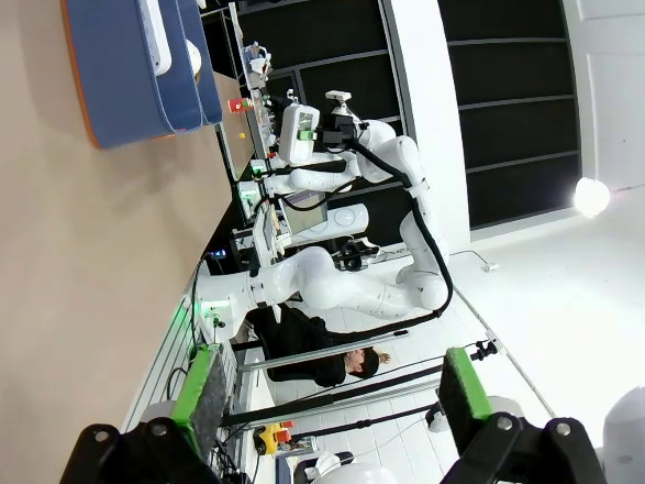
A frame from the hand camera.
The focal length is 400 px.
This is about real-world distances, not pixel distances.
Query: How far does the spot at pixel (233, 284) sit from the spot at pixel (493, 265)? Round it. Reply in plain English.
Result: Close to 10 ft.
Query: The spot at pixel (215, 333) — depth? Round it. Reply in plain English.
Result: Close to 3 ft.
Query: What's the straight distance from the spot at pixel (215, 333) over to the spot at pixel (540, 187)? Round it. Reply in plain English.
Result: The distance is about 13 ft.
